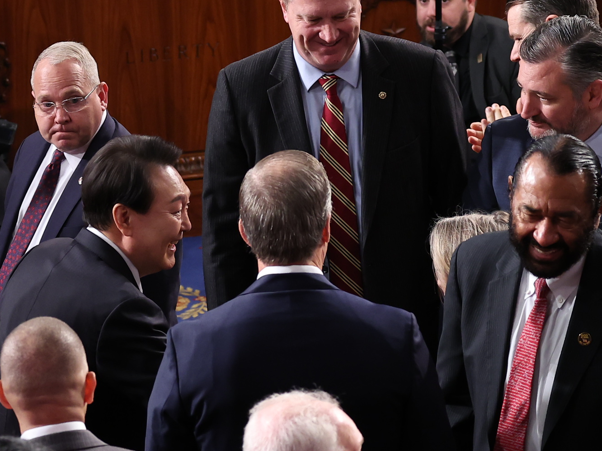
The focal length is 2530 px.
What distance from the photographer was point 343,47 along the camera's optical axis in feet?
22.5

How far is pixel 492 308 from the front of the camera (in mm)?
5651

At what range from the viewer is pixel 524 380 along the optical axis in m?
5.48

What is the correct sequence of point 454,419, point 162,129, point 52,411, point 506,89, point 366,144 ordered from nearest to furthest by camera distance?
1. point 52,411
2. point 454,419
3. point 366,144
4. point 506,89
5. point 162,129

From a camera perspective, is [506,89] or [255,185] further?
[506,89]

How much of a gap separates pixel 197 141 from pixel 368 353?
23.6ft

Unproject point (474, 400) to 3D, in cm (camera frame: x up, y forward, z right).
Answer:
(-39, 567, 39)

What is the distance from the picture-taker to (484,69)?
1030cm

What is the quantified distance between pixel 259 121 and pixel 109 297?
1425mm

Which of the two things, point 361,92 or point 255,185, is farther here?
point 361,92

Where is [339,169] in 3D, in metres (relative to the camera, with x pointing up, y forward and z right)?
(0.16, 7.06, 0.11)

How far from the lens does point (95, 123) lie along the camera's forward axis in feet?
25.3

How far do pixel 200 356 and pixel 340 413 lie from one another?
2.62 feet

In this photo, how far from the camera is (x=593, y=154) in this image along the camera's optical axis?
5.36 m

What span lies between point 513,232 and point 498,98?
4799 millimetres

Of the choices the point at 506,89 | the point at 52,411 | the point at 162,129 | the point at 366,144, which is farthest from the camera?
the point at 162,129

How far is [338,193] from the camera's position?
23.2 ft

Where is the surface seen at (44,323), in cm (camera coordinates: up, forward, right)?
(-19, 487, -50)

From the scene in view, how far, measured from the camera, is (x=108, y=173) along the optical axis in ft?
20.2

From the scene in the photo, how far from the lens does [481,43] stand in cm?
1038

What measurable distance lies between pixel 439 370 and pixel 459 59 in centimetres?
464

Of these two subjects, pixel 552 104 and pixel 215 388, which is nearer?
pixel 215 388

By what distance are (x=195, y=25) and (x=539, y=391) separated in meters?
6.66
